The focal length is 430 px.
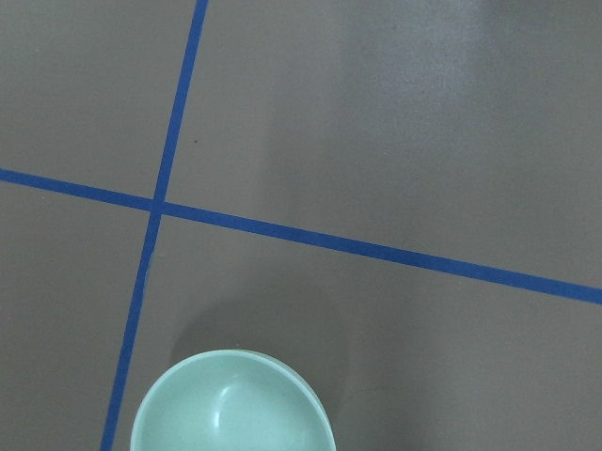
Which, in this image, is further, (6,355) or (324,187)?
(6,355)

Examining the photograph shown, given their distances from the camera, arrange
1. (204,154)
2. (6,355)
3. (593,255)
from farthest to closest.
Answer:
(6,355)
(204,154)
(593,255)

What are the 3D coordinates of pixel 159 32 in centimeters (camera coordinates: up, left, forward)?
(15.7, 11.6, 35.4)

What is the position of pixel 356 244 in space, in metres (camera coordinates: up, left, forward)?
(-0.015, -0.040, 0.319)

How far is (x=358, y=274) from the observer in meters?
0.317

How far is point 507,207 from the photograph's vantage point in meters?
0.302

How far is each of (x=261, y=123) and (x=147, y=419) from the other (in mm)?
225

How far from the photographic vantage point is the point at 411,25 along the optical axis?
319mm

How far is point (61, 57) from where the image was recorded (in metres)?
0.369

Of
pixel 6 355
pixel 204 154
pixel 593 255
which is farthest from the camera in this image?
pixel 6 355

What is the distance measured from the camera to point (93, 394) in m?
0.349

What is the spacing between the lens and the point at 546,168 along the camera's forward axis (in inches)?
11.75

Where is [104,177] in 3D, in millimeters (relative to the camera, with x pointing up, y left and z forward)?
(39, 161, 357)

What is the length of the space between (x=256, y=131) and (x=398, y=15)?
13.6 cm

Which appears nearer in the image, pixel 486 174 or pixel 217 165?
pixel 486 174

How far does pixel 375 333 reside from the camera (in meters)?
0.313

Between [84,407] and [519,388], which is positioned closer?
[519,388]

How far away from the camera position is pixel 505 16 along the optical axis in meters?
0.308

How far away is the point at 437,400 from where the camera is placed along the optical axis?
0.996 feet

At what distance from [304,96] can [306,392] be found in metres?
0.211

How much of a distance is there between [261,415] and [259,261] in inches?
4.42

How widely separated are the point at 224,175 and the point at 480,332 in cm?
21.9

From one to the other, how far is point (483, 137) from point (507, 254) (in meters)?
0.084
